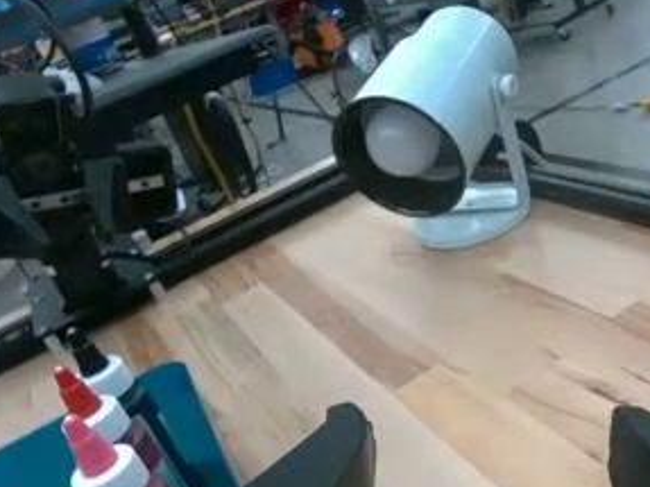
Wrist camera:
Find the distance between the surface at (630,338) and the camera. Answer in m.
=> ~0.404 metres
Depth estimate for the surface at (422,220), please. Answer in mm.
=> ~629 millimetres
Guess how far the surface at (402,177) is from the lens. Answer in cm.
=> ~57.6 centimetres
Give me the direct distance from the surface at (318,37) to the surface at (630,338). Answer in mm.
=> ~3911 millimetres
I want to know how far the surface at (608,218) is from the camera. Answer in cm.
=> ~54.5 centimetres
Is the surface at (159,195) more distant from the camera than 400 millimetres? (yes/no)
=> yes
